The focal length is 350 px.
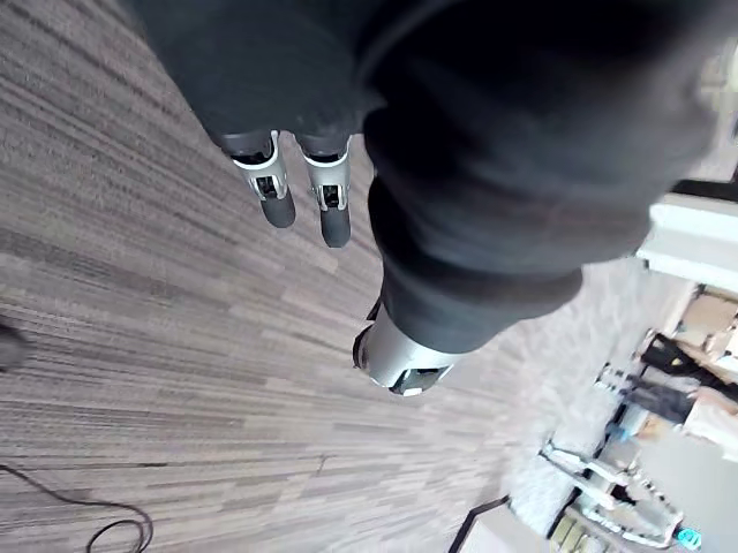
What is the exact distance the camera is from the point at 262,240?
25.60 inches

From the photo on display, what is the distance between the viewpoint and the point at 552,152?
0.050 m

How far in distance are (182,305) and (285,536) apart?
0.821 meters

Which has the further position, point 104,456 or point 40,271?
point 104,456

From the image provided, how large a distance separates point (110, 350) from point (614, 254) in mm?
695

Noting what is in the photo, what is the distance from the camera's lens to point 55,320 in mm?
499

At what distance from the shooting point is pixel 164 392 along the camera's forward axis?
649 mm

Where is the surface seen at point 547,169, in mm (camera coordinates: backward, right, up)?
(-53, 26, 18)

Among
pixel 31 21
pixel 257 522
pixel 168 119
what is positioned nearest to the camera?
pixel 31 21

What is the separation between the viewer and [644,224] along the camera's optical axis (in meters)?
0.068

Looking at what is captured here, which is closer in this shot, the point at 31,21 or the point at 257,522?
the point at 31,21

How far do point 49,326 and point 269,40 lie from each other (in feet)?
2.083

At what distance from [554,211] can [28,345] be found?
68.4cm

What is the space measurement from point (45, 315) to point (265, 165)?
55.7cm

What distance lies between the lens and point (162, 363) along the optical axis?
2.050 feet

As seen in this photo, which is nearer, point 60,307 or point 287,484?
point 60,307

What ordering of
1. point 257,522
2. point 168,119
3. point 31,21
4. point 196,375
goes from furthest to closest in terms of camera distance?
point 257,522 > point 196,375 > point 168,119 > point 31,21

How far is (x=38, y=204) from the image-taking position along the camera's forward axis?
1.428 ft

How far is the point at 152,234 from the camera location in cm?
53.2

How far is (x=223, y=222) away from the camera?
591 mm

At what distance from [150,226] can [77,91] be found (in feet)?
0.600

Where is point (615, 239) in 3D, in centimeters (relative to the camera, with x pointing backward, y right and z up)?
(-6.9, 4.7, 1.0)

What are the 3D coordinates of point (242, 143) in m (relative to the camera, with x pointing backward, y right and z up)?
(-0.110, -0.043, 0.046)
